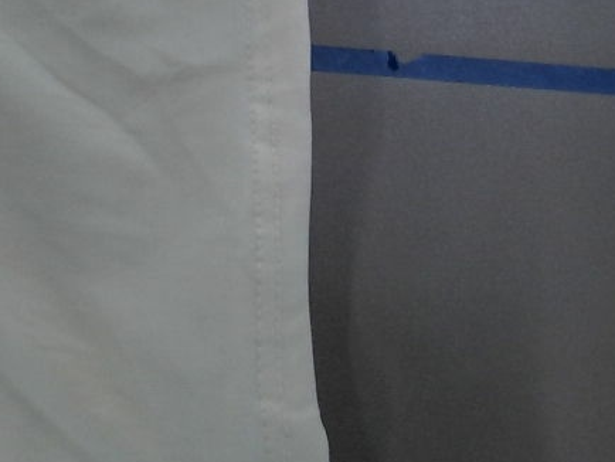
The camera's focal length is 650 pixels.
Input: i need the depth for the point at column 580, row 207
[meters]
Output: about 0.228 meters
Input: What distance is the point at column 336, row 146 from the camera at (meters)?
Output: about 0.227 meters
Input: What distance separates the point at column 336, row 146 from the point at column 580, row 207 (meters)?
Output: about 0.085 meters
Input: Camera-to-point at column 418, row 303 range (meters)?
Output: about 0.219 meters
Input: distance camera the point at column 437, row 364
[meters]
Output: about 0.216 meters
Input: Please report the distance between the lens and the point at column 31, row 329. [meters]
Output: about 0.208 meters
